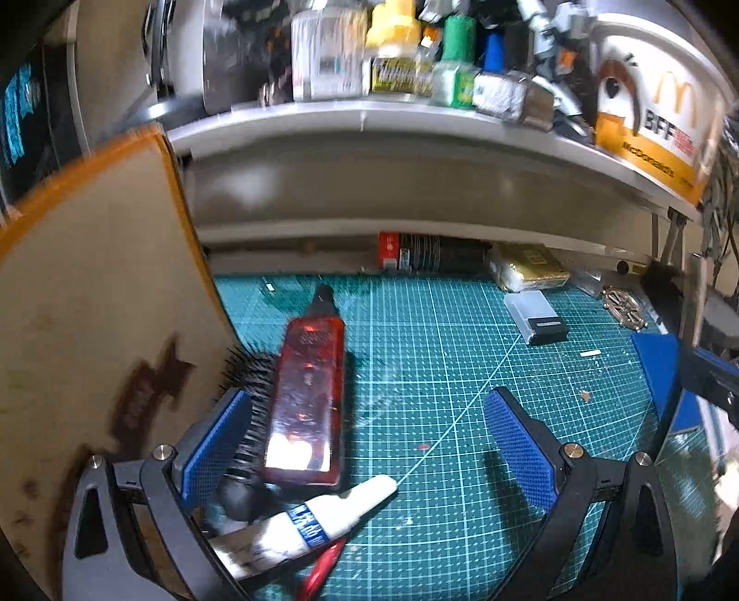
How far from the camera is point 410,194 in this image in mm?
271

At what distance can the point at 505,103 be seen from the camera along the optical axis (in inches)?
4.95

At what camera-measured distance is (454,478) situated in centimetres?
13.0

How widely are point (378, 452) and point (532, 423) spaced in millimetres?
90

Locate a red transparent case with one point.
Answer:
[307, 402]

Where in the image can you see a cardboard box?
(93, 286)

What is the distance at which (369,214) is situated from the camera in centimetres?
27.9

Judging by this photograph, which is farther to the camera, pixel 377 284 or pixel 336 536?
pixel 377 284

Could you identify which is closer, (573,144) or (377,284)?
(573,144)

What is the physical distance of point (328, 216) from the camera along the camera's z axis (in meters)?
0.278

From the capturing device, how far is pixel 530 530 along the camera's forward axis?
10.2 cm

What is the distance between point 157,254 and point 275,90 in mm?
151

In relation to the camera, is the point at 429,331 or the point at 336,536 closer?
the point at 336,536

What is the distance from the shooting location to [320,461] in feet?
0.359

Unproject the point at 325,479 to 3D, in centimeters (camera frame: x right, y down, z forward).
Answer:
(-1.8, 7.2, 10.6)

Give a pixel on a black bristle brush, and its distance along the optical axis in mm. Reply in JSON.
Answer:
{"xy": [259, 391], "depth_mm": 156}

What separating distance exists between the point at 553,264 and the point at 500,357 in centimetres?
13.0

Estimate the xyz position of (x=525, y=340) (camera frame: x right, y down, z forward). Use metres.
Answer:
(0.121, 0.024, 0.196)

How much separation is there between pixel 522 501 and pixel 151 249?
0.224m

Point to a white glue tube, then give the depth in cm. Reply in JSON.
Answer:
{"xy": [319, 523], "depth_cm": 9.7}

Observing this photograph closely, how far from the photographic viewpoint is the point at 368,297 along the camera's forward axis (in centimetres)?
22.7
